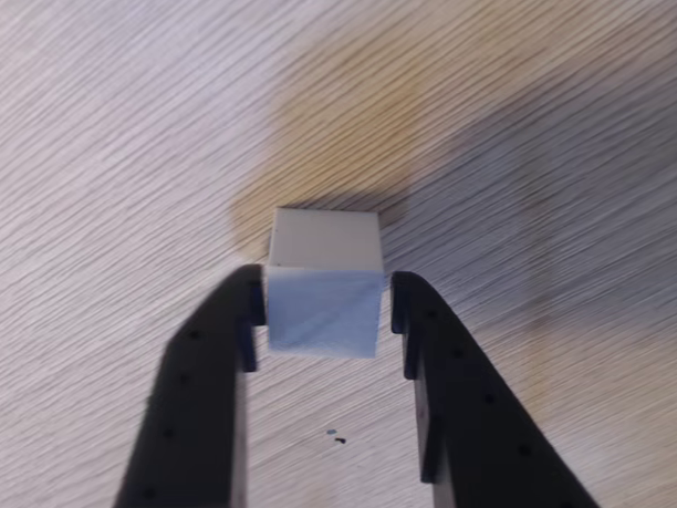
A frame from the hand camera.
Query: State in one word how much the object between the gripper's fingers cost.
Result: Unknown
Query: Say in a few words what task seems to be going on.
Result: Gripping a small block
Query: 10 inches: is the block at (324, 296) farther than that from the camera? Answer yes or no.
Result: no
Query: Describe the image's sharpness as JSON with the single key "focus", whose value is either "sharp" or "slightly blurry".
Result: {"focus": "slightly blurry"}
